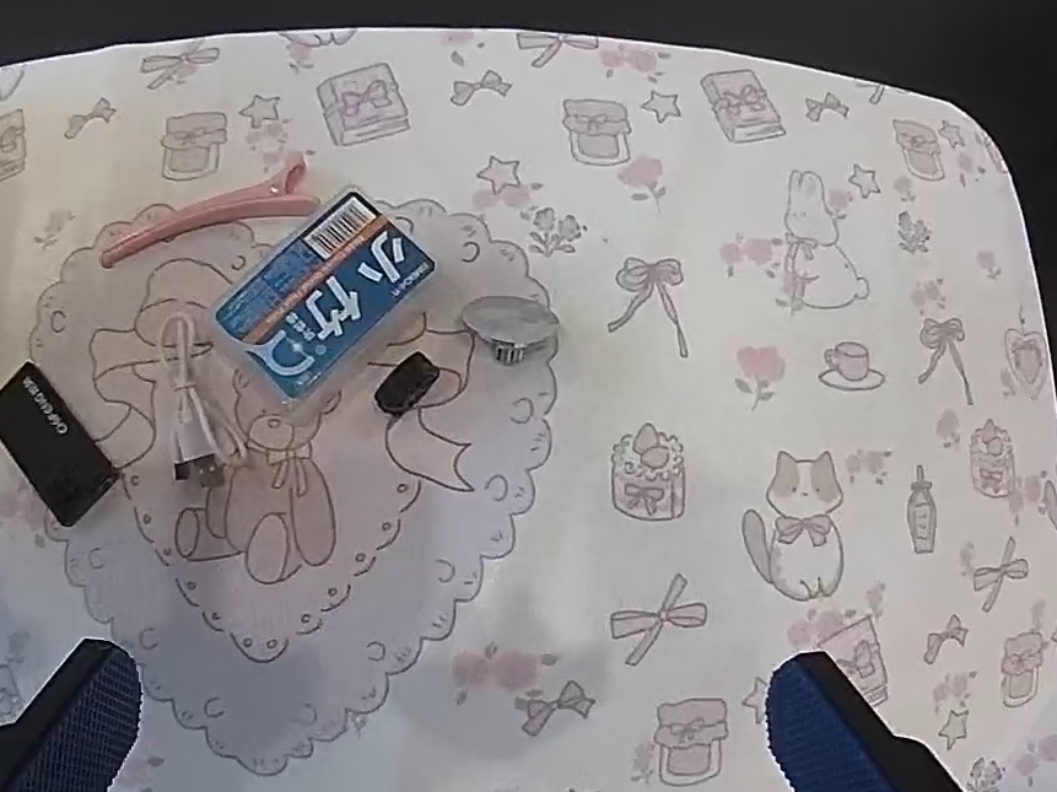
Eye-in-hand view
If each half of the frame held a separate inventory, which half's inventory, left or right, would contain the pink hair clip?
left
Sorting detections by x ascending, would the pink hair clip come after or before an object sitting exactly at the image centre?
before
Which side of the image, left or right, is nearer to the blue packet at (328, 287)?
left
